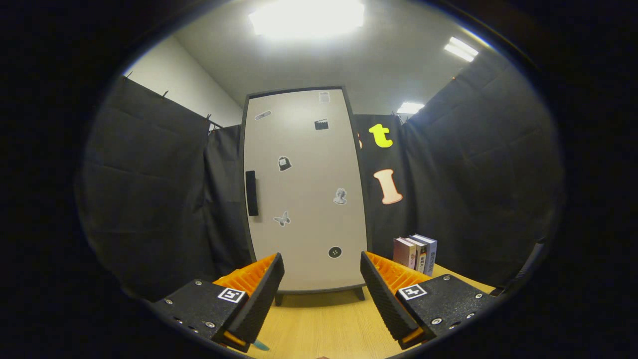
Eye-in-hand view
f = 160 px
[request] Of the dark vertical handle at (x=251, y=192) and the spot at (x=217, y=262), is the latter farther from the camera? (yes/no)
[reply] yes
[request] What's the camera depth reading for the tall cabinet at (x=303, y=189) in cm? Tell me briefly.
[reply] The tall cabinet at (x=303, y=189) is at a depth of 43.3 cm.
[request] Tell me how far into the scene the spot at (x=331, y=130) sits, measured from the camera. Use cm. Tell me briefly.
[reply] The spot at (x=331, y=130) sits 45.5 cm from the camera.
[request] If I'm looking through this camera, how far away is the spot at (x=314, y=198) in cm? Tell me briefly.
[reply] In camera coordinates, the spot at (x=314, y=198) has a depth of 43.2 cm.
